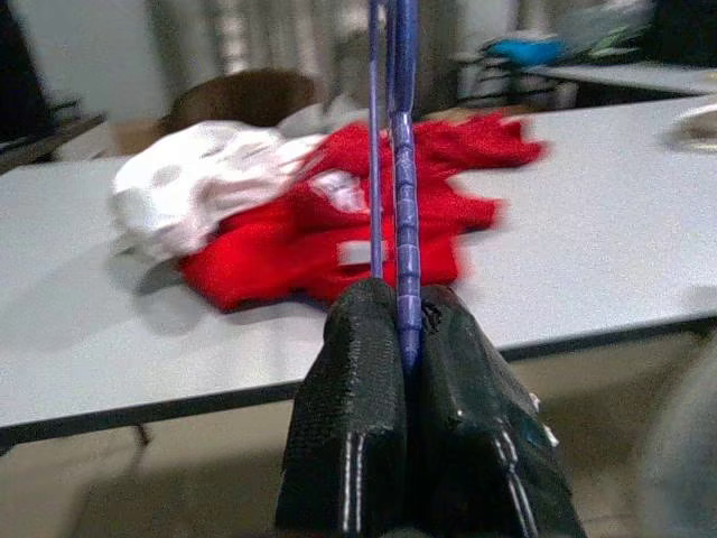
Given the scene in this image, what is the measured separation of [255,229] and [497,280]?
0.212m

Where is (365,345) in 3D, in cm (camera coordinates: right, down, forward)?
(0.0, 1.1, 6.7)

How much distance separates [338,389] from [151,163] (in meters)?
0.375

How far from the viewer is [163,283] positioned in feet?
1.336

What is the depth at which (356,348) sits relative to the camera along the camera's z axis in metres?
0.067

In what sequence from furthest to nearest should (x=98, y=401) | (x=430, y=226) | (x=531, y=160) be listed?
(x=531, y=160)
(x=430, y=226)
(x=98, y=401)

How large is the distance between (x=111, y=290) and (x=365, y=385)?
0.412m

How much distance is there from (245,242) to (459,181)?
334 millimetres

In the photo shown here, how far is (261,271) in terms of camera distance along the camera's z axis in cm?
36.1

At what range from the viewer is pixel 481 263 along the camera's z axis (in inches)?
16.35

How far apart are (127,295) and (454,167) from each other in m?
0.445

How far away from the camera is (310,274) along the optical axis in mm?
343

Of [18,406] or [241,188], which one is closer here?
[18,406]

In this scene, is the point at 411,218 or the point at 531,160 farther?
the point at 531,160

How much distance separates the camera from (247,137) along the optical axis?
0.499 metres

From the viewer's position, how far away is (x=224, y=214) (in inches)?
16.41

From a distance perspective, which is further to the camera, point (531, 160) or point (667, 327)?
point (531, 160)

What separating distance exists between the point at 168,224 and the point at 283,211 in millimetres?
104

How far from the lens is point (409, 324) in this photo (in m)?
0.074

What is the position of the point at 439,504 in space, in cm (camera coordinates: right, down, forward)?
(1.0, 3.1, 6.0)

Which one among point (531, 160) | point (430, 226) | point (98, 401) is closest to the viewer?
point (98, 401)

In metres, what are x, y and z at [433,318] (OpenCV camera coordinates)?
(0.011, 0.008, 0.077)

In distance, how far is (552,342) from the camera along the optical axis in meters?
0.322
